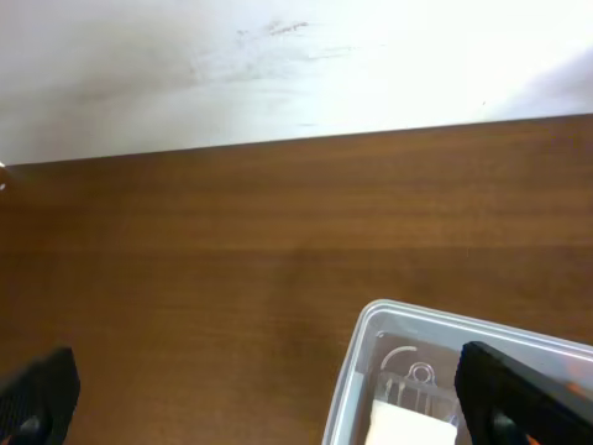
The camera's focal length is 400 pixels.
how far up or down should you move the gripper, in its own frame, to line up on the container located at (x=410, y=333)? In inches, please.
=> Down 7.8 inches
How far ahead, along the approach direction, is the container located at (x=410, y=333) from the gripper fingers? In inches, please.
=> 9.2 inches
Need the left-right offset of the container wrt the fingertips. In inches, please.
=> Right 5.4 inches
